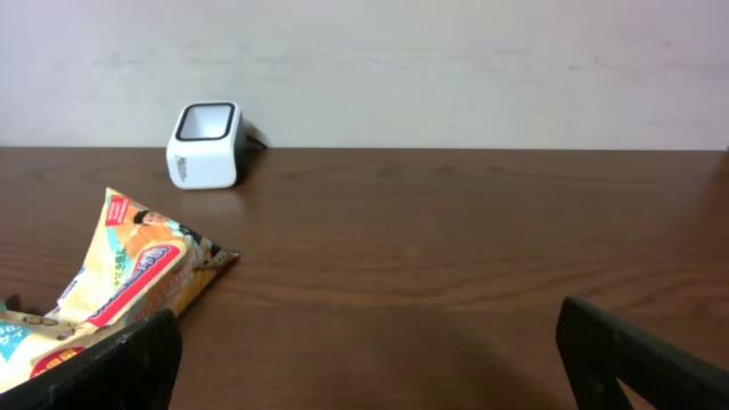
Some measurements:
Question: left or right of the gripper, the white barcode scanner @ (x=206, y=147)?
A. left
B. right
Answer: A. left

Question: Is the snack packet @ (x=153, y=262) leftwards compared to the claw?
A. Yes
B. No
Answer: A. Yes

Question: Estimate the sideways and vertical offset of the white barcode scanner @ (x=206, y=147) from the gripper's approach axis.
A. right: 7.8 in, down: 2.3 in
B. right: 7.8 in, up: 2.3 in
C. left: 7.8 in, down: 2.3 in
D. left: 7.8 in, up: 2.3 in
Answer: C. left: 7.8 in, down: 2.3 in

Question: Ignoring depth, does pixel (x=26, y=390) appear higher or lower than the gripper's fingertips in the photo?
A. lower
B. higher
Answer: A. lower

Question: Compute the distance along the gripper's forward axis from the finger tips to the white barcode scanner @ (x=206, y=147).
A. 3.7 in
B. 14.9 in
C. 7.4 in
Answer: B. 14.9 in

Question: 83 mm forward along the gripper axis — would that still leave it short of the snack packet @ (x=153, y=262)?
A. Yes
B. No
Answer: A. Yes

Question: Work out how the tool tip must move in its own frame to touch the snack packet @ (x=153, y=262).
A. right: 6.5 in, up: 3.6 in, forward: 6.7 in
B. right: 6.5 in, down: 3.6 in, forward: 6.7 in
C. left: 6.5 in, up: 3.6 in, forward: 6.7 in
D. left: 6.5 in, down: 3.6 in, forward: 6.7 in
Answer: D. left: 6.5 in, down: 3.6 in, forward: 6.7 in

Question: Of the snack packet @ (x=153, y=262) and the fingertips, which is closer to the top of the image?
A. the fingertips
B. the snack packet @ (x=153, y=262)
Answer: B. the snack packet @ (x=153, y=262)

